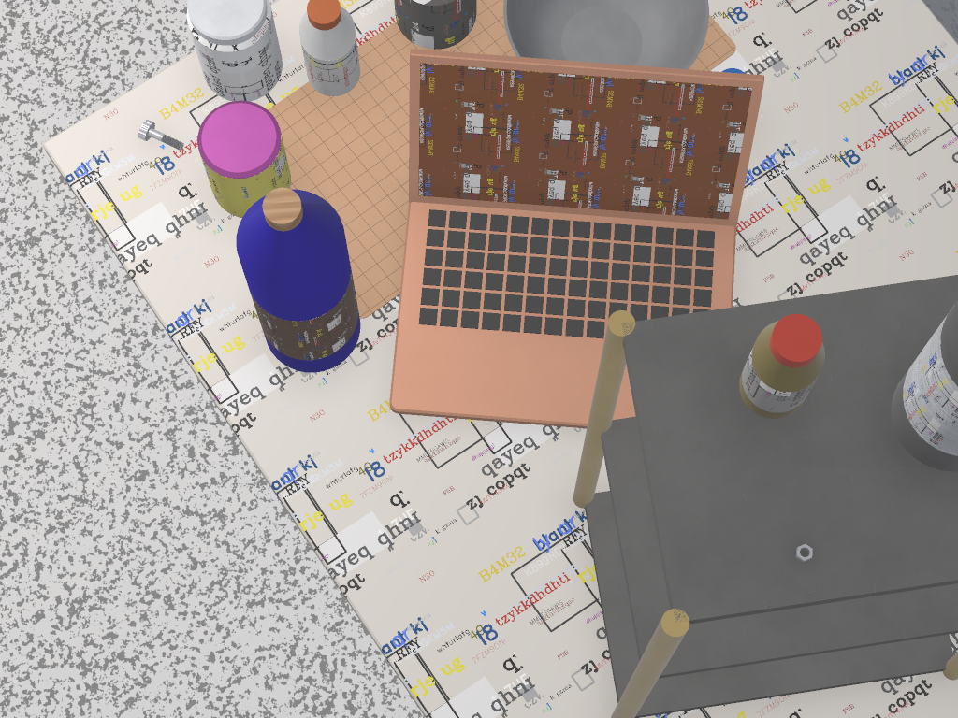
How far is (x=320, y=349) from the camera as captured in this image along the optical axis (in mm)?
1832

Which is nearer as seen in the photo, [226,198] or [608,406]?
[608,406]

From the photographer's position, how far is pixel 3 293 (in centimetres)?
260.6

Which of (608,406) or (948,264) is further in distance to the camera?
(948,264)

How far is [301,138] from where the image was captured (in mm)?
1961

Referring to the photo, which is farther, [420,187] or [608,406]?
[420,187]

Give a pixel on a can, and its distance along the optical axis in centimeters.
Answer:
(242,154), 183.8 centimeters

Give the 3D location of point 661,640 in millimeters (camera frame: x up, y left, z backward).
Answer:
(-180, -117, -1338)

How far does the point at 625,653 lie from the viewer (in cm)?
181.0

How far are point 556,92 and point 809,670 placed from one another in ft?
1.790

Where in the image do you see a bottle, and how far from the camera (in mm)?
[782,366], 1263 mm

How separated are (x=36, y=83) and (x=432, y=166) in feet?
3.182

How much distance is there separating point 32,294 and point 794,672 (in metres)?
1.204

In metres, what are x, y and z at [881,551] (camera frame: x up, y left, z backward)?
(-0.122, -0.255, -1.323)

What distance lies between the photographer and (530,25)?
1.969 m

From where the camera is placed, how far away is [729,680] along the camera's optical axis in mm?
1804

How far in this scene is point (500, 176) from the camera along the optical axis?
1.894 meters

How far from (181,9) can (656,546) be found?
1384mm

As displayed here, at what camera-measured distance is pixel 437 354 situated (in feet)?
6.196
